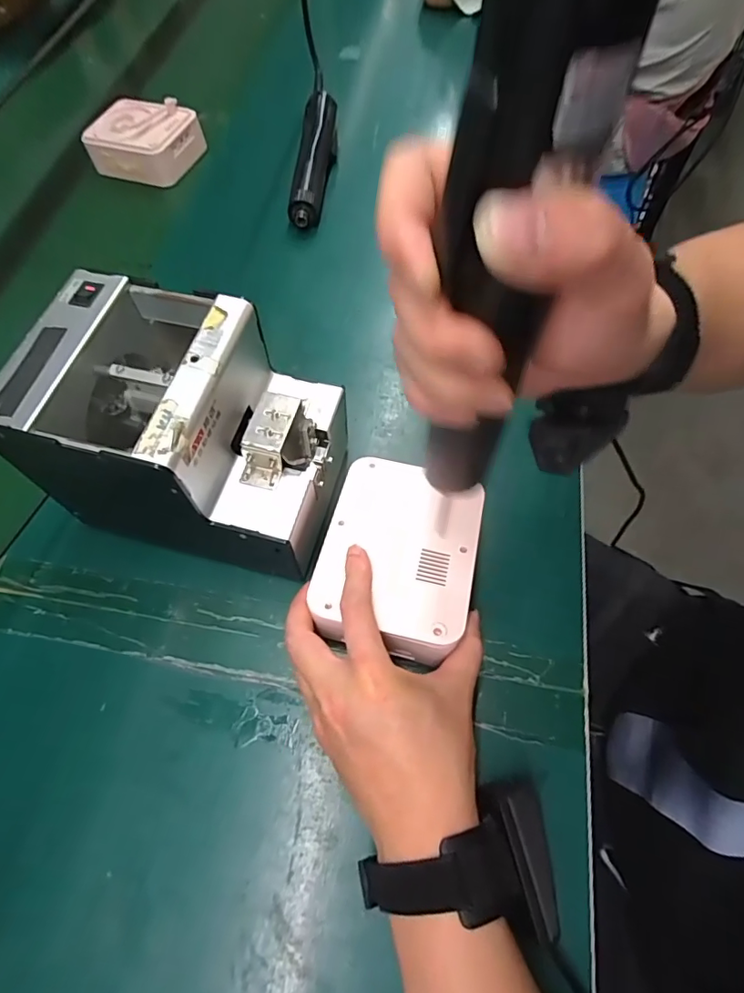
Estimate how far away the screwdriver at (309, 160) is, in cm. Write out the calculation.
Opposite edges: (326, 90), (301, 231)
Real size across the view ≈ 16.3 cm
Apparent size = √((326 - 301)² + (231 - 90)²) = 143 px
Focal length ≈ 510 px
Distance = focal length × real size / apparent size = 510 × 16.3 / 143 = 58.1 cm
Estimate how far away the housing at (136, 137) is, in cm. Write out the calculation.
Opposite edges: (81, 141), (206, 141)
Real size across the view ≈ 15.8 cm
Apparent size = 206 - 81 = 125 px
Distance = focal length × real size / apparent size = 510 × 15.8 / 125 = 64.5 cm
